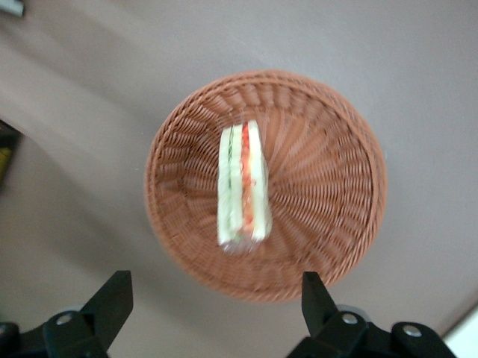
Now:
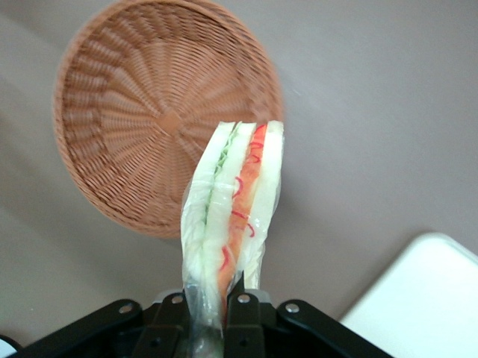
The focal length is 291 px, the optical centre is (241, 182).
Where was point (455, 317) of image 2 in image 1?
out of view
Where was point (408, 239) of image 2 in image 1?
out of view
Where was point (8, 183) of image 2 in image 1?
[85, 246]
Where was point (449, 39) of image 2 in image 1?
out of view
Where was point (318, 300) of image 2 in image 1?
hidden
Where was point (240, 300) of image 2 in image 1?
on the gripper
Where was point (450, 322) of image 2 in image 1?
out of view
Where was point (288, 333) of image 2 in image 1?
on the gripper
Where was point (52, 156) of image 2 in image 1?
[131, 219]
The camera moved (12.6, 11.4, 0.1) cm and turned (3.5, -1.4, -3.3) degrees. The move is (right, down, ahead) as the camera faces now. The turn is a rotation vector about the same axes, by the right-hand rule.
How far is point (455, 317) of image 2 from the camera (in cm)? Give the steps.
Match in image 1: out of view, so can't triangulate
Depth by eye ~ 39.5 cm
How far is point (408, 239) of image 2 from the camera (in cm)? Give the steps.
Match in image 1: out of view, so can't triangulate
Depth by eye ~ 38.8 cm
